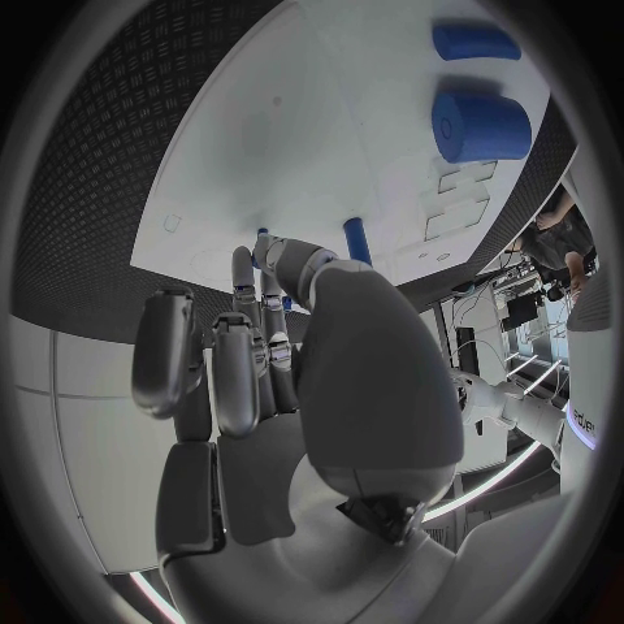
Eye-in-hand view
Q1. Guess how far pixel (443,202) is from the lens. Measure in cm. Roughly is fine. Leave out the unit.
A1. 12

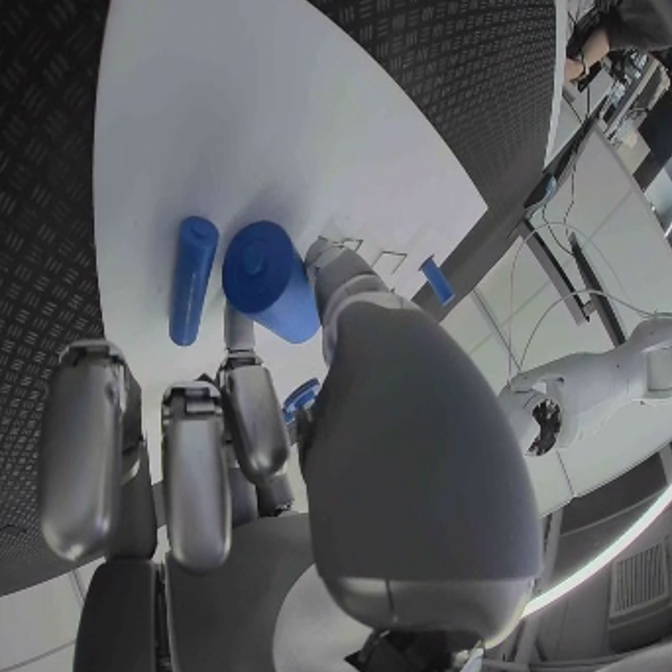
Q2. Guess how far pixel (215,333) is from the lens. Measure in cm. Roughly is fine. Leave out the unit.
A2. 14

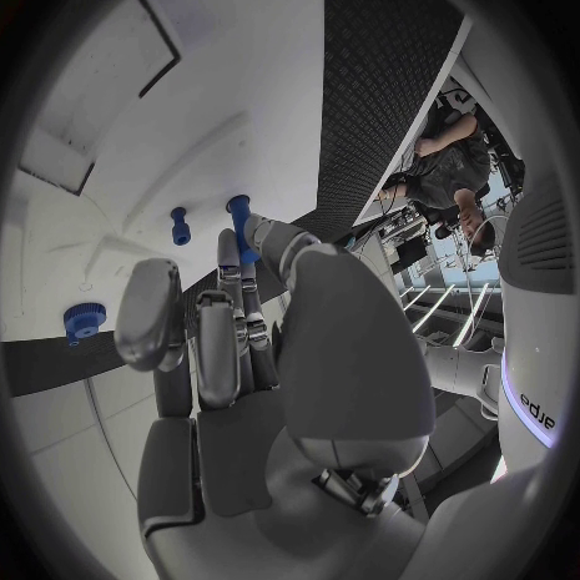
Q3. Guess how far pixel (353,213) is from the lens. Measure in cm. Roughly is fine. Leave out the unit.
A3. 36

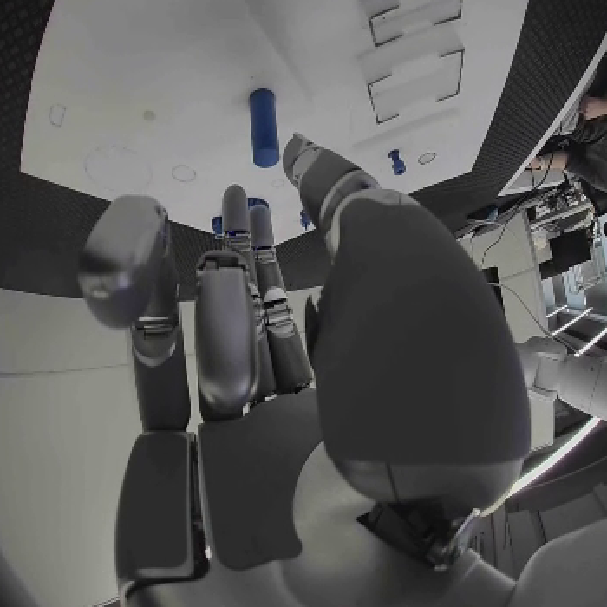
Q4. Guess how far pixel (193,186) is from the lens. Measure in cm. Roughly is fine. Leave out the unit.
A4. 21

